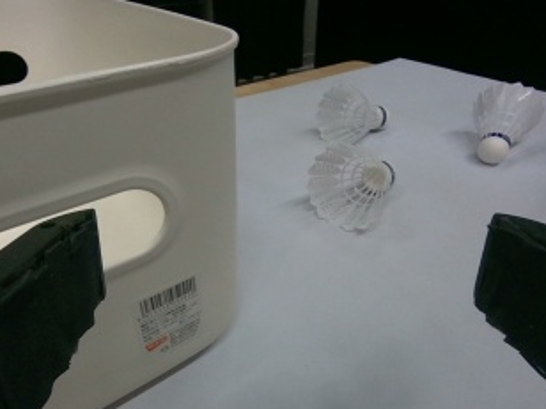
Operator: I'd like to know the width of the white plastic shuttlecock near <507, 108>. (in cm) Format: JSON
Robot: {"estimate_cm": 6.8}
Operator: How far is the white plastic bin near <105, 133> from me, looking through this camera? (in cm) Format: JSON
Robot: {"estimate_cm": 10.8}
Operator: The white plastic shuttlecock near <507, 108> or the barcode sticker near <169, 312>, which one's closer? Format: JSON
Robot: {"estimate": "barcode sticker"}
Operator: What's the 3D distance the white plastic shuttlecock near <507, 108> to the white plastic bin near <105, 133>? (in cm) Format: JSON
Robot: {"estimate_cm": 39.1}
